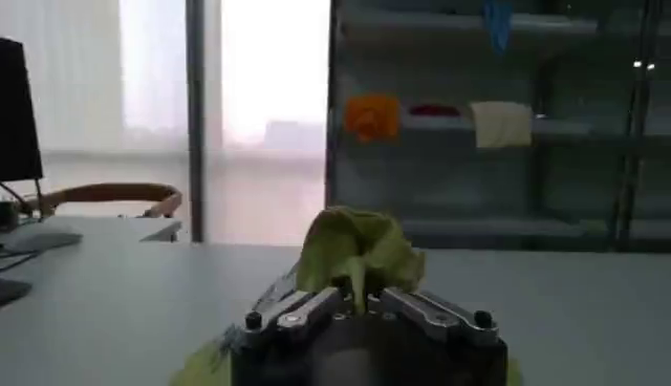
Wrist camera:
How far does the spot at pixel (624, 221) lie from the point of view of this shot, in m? 1.106 meters
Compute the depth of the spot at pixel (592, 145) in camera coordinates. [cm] 126.4 centimeters
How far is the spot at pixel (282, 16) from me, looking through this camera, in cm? 166.3 centimeters
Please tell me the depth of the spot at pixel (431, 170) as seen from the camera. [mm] 1539 millimeters
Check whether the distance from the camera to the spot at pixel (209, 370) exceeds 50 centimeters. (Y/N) N
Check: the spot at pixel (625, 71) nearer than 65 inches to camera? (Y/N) Y
